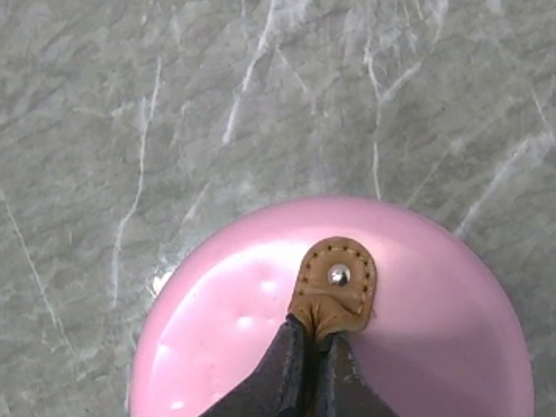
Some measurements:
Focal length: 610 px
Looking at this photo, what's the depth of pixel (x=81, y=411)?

Around 32.8 centimeters.

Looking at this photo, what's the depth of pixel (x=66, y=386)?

Around 33.1 centimeters.

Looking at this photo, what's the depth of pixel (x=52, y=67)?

Around 35.1 centimeters.

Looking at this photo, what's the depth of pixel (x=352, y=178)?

Around 31.7 centimeters.

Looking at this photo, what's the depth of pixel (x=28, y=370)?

Around 33.5 centimeters.

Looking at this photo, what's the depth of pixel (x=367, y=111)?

Around 32.0 centimeters.

